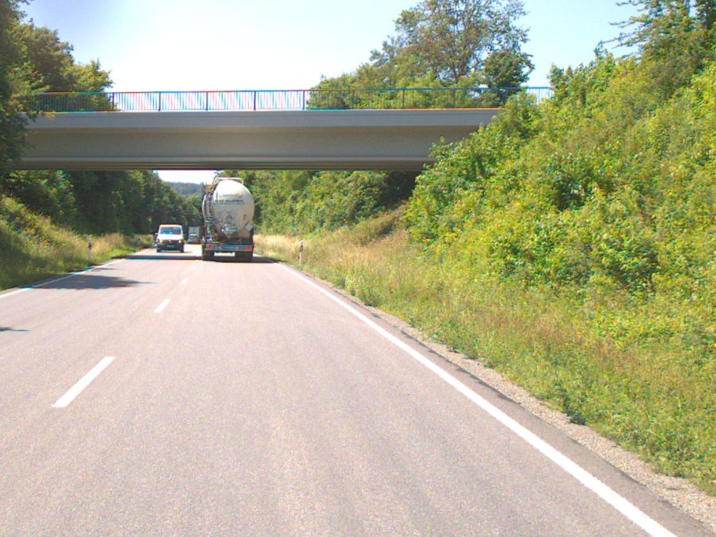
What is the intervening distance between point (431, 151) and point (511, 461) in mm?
52224

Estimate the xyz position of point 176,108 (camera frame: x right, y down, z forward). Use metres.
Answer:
(-9.35, -7.87, 59.82)

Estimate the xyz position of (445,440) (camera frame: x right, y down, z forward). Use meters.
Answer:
(0.64, 1.21, 8.76)

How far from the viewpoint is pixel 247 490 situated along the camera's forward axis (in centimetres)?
691

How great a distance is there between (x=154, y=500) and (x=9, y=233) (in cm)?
5460

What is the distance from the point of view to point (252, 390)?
11125 mm

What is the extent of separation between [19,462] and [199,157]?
5403 centimetres

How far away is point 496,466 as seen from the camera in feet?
25.4

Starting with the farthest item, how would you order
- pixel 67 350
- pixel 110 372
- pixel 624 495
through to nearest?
1. pixel 67 350
2. pixel 110 372
3. pixel 624 495

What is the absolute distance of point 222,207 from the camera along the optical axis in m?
54.9

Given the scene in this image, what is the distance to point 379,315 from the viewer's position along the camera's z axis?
21280 mm

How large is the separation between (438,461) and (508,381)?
5102 millimetres

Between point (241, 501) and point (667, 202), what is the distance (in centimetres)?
1924

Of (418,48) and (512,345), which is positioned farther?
(418,48)

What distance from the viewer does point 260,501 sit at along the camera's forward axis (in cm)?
673

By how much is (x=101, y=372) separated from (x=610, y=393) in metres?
5.25

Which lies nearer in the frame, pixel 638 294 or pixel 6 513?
pixel 6 513

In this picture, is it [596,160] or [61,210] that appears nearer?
[596,160]

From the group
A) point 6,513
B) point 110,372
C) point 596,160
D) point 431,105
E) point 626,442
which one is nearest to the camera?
point 6,513

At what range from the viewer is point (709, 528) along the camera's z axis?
639 cm

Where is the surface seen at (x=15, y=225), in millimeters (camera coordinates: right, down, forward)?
(-17931, -2145, 60366)

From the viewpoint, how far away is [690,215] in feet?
77.6

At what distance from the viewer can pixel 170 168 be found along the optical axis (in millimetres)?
67962
